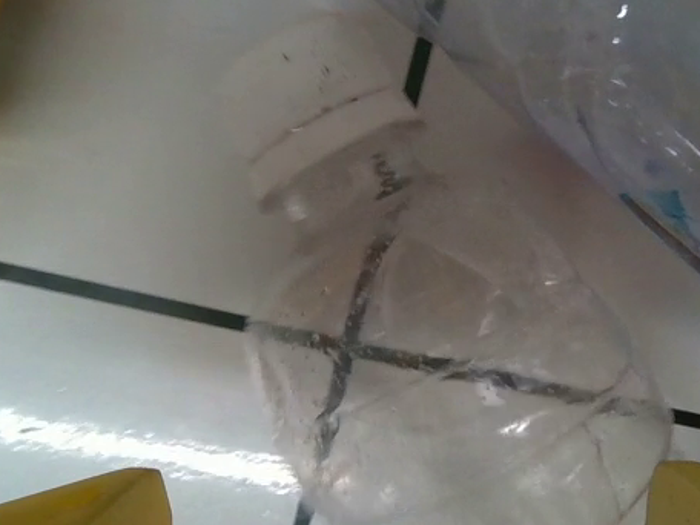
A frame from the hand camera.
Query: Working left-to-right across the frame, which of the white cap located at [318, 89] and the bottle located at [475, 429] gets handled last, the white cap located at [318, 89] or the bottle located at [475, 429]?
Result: The bottle
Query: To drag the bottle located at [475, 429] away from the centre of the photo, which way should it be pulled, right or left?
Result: Right
